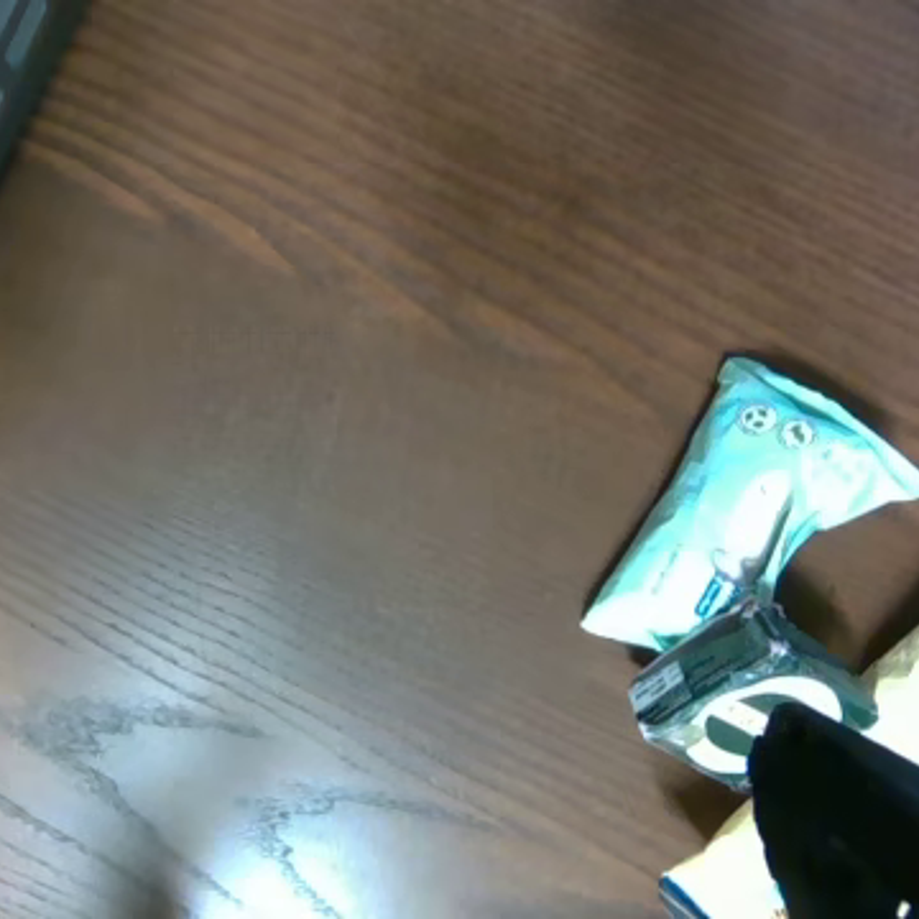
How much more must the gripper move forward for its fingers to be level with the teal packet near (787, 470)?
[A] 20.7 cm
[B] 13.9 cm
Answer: A
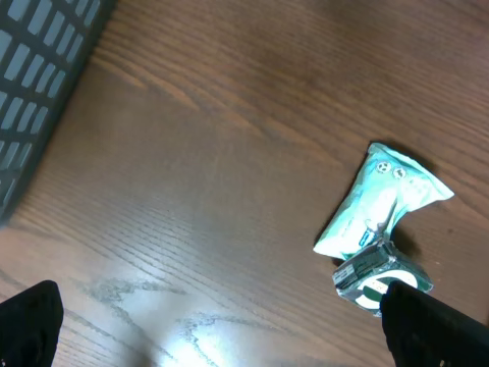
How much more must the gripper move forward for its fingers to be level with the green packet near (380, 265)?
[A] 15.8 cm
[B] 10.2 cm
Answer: A
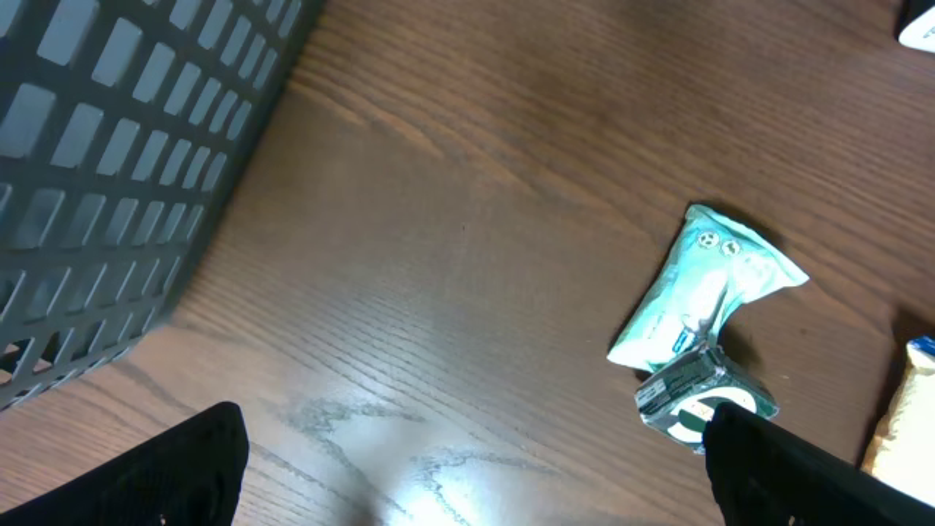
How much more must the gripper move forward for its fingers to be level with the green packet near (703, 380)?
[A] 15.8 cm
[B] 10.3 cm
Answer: A
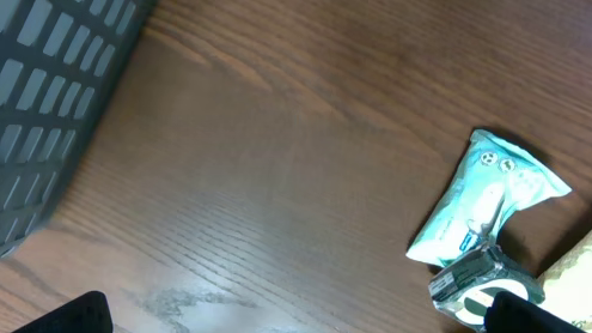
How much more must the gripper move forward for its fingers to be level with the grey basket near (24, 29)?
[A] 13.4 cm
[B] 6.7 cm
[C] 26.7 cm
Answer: A
